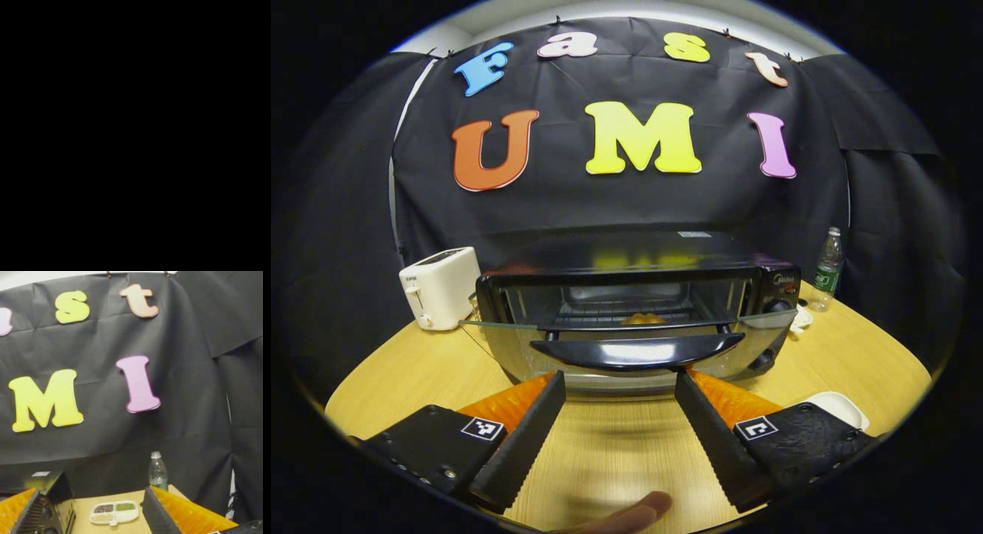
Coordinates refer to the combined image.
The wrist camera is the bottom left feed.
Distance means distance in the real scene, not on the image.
The distance separating the spot at (47, 332) and the spot at (137, 311) is roughly 0.507 meters.
The straight-line distance between the spot at (54, 413) and the spot at (229, 496) is 1.087 meters.
The estimated depth of the spot at (47, 332) from the camera is 0.970 meters.
From the lens, the spot at (229, 496) is about 0.968 meters away.
Along the camera's viewing axis, the spot at (137, 311) is 1.044 meters out.
Between the spot at (16, 315) and the spot at (201, 415), the distance is 1.167 meters.
The z-distance from the camera to the spot at (54, 413) is 0.920 meters.
The spot at (60, 427) has a depth from the camera of 0.910 meters.
